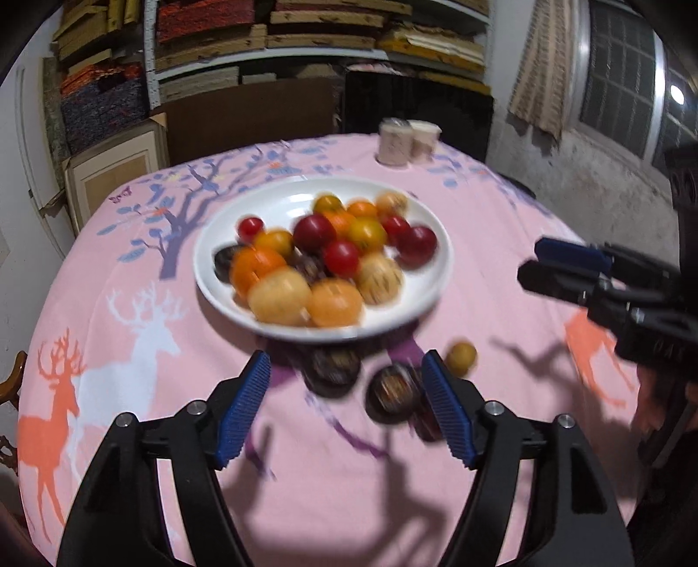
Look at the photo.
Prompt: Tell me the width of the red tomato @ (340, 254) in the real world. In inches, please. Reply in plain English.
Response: Measured across, the red tomato @ (340, 254) comes to 1.1 inches.

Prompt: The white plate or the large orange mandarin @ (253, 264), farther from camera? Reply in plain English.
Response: In terms of distance to the camera, between the white plate and the large orange mandarin @ (253, 264) the larger belongs to the white plate.

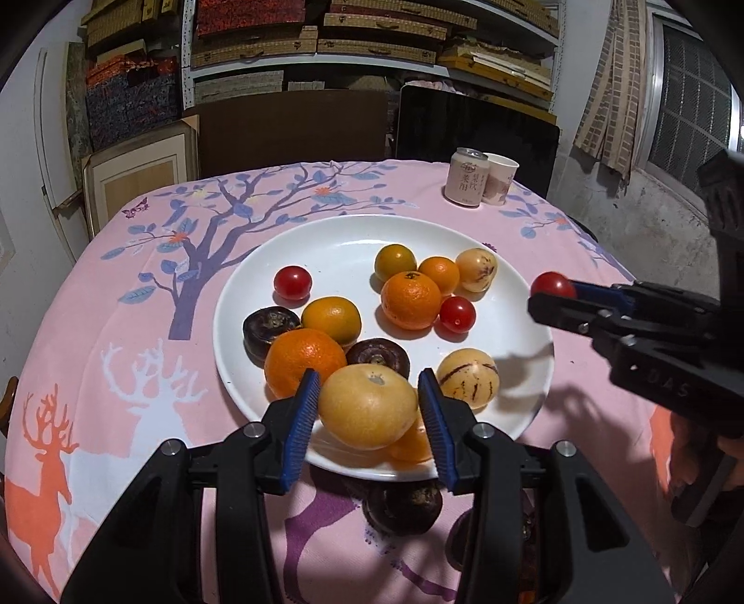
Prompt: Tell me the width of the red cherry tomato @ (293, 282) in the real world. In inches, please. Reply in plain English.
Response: Measured across, the red cherry tomato @ (293, 282) comes to 1.2 inches.

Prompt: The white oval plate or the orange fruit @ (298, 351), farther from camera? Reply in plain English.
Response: In terms of distance to the camera, between the white oval plate and the orange fruit @ (298, 351) the larger belongs to the white oval plate.

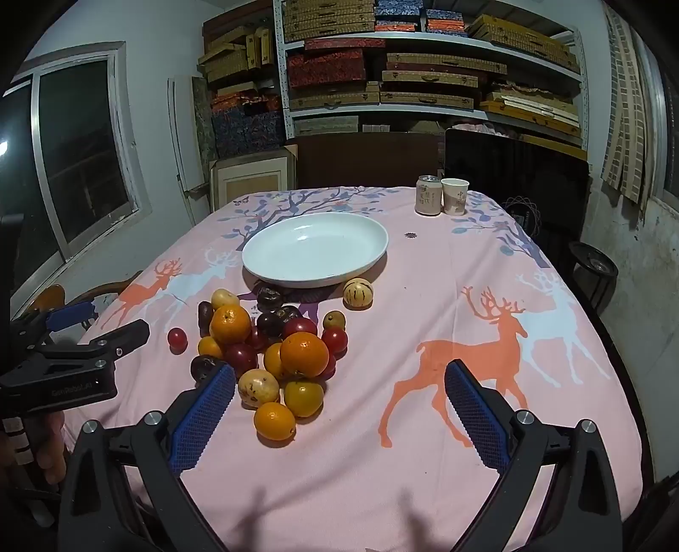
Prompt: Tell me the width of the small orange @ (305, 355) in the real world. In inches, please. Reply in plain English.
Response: Measured across, the small orange @ (305, 355) comes to 1.8 inches.

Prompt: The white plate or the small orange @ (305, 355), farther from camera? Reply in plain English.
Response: In terms of distance to the camera, between the white plate and the small orange @ (305, 355) the larger belongs to the white plate.

